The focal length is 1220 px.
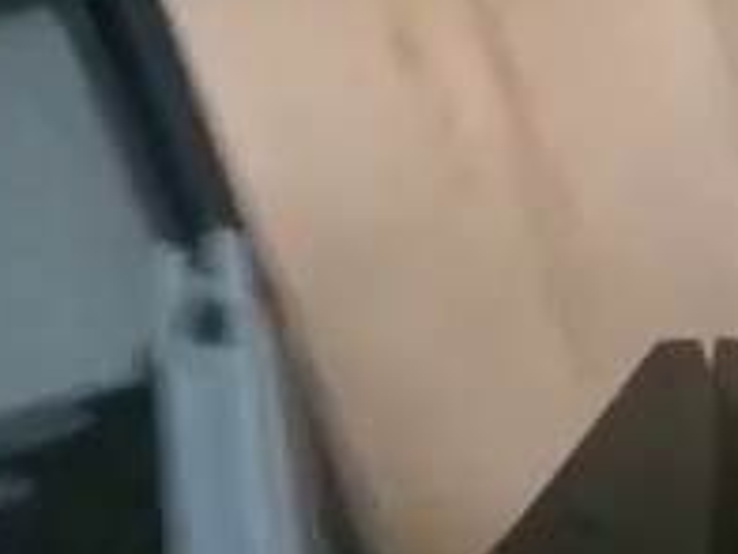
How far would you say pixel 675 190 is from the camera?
0.26 metres

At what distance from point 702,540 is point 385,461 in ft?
0.72

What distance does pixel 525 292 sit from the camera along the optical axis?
0.27 m

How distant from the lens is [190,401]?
10.24 inches

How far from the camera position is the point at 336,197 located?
0.26 meters

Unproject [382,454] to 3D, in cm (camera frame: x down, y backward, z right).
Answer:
(4.0, -28.5, 0.4)

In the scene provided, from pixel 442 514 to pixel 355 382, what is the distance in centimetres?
3.9

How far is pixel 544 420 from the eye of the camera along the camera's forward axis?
279mm

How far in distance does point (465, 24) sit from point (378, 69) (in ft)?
0.07

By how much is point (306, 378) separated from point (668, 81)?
103mm

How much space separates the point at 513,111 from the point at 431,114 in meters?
0.02

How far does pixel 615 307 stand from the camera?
266 millimetres

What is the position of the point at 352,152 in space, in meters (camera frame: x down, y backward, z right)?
(-0.026, -0.259, -0.003)

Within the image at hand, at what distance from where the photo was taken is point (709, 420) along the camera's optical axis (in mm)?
86

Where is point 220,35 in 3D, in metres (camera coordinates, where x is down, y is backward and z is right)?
(-0.049, -0.252, -0.029)

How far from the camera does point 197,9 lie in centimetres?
25.0

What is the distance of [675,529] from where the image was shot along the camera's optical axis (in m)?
0.07
